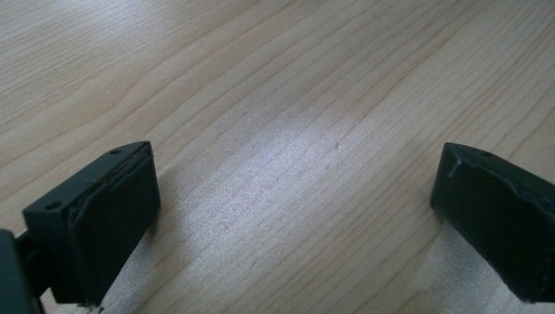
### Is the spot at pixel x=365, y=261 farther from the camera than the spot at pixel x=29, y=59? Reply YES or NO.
NO.

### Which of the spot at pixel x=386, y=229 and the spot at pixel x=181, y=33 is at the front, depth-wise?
The spot at pixel x=386, y=229.

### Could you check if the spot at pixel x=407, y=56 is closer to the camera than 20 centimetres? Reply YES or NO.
YES.

